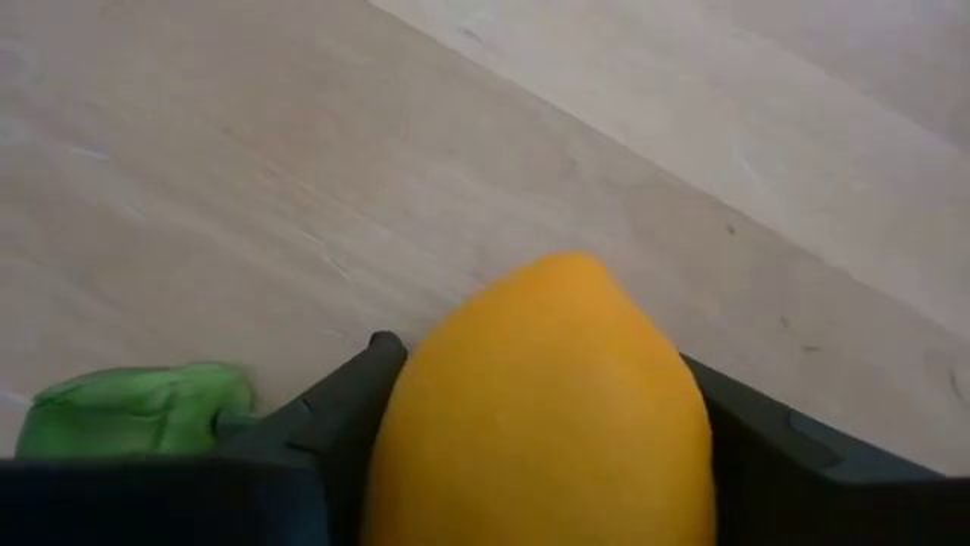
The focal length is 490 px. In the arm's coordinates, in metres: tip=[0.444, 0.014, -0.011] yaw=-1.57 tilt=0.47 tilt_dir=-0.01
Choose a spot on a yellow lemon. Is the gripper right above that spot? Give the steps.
Yellow lemon: pixel (540, 410)
Where the gripper would land: (536, 359)
Gap right in the picture ≈ -0.003 m
Gap up in the picture ≈ -0.004 m
Picture right, in the arm's axes = (cos(yaw), sin(yaw)) = (cos(-1.57), sin(-1.57)) = (0.001, -1.000)
Picture up, in the arm's axes = (-sin(yaw), cos(yaw)) = (1.000, 0.001)
Move = gap right * picture right + gap up * picture up = -0.003 * (0.001, -1.000) + (-0.004) * (1.000, 0.001) = (-0.004, 0.003) m
Target = tip + move = (0.444, 0.014) + (-0.004, 0.003) = (0.440, 0.017) m
Length of the move = sqrt((-0.004)^2 + 0.003^2) = 0.005 m
Lined up (within 0.02 m)? 0.005 < 0.02, so yes
